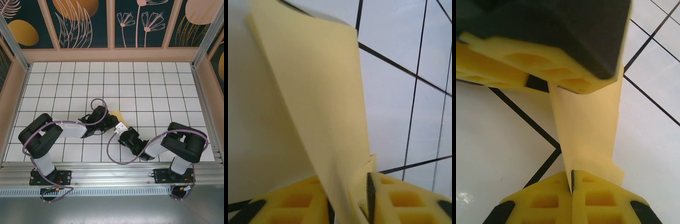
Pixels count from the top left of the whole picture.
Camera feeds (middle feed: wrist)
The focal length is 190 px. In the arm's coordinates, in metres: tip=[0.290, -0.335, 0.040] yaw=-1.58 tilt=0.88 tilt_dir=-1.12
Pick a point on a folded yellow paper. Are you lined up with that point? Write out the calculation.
Folded yellow paper: pixel (317, 93)
Spot straight below the gripper: (320, 166)
Gap right in the picture ~ 0.000 m
Gap up in the picture ~ 0.043 m
Picture right, in the arm's axes = (cos(yaw), sin(yaw)) = (cos(-1.58), sin(-1.58)) = (-0.009, -1.000)
Picture up, in the arm's axes = (-sin(yaw), cos(yaw)) = (1.000, -0.009)
Move = gap right * picture right + gap up * picture up = 0.000 * (-0.009, -1.000) + 0.043 * (1.000, -0.009) = (0.043, 0.000) m
Goal = tip + move = (0.290, -0.335) + (0.043, 0.000) = (0.333, -0.335) m
Length of the move = sqrt(0.043**2 + 0.000**2) = 0.043 m
Lined up (within 0.02 m)? 0.043 >= 0.02, so no
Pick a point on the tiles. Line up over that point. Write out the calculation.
Tiles: pixel (396, 93)
Spot straight below the gripper: (320, 166)
Gap right in the picture ~ 0.094 m
Gap up in the picture ~ 0.043 m
Picture right, in the arm's axes = (cos(yaw), sin(yaw)) = (cos(-1.58), sin(-1.58)) = (-0.009, -1.000)
Picture up, in the arm's axes = (-sin(yaw), cos(yaw)) = (1.000, -0.009)
Move = gap right * picture right + gap up * picture up = 0.094 * (-0.009, -1.000) + 0.043 * (1.000, -0.009) = (0.042, -0.094) m
Goal = tip + move = (0.290, -0.335) + (0.042, -0.094) = (0.332, -0.429) m
Length of the move = sqrt(0.042**2 + (-0.094)**2) = 0.103 m
Lined up before the move (within 0.02 m)? 0.103 >= 0.02, so no
